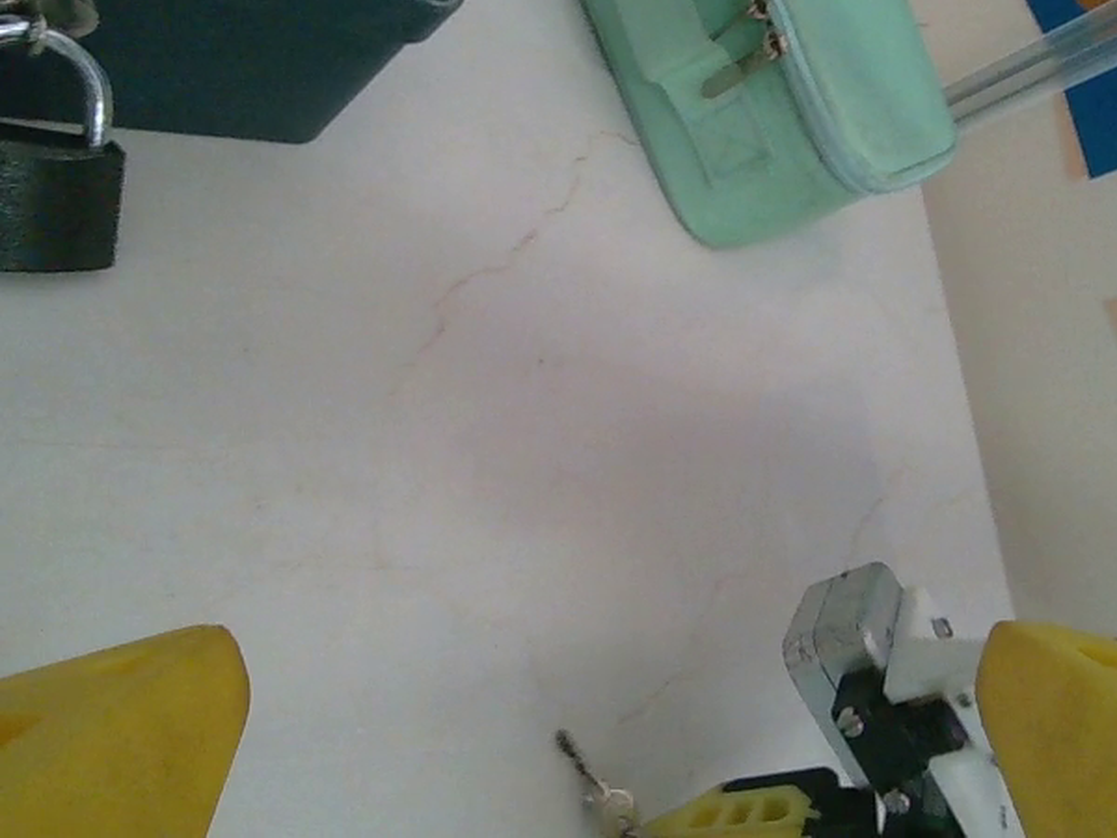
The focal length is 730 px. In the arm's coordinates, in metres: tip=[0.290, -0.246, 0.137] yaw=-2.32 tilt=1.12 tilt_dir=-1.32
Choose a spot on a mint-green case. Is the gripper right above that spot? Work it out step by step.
Mint-green case: at (838, 121)
Spot straight below the gripper: (224, 682)
Gap right in the picture ≈ 0.170 m
Gap up in the picture ≈ 0.220 m
Picture right, in the arm's axes = (cos(yaw), sin(yaw)) = (cos(-2.32), sin(-2.32)) = (-0.681, -0.732)
Picture up, in the arm's axes = (-sin(yaw), cos(yaw)) = (0.732, -0.681)
Move = gap right * picture right + gap up * picture up = 0.170 * (-0.681, -0.732) + 0.220 * (0.732, -0.681) = (0.045, -0.274) m
Target = tip + move = (0.290, -0.246) + (0.045, -0.274) = (0.335, -0.520) m
Length of the move = sqrt(0.045^2 + (-0.274)^2) = 0.278 m
Lined up (within 0.02 m)? 0.278 >= 0.02, so no
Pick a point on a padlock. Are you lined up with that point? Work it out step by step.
Padlock: at (60, 177)
Spot straight below the gripper: (224, 682)
Gap right in the picture ≈ -0.062 m
Gap up in the picture ≈ 0.094 m
Picture right, in the arm's axes = (cos(yaw), sin(yaw)) = (cos(-2.32), sin(-2.32)) = (-0.681, -0.732)
Picture up, in the arm's axes = (-sin(yaw), cos(yaw)) = (0.732, -0.681)
Move = gap right * picture right + gap up * picture up = -0.062 * (-0.681, -0.732) + 0.094 * (0.732, -0.681) = (0.111, -0.019) m
Target = tip + move = (0.290, -0.246) + (0.111, -0.019) = (0.401, -0.265) m
Length of the move = sqrt(0.111^2 + (-0.019)^2) = 0.113 m
Lined up (within 0.02 m)? 0.113 >= 0.02, so no
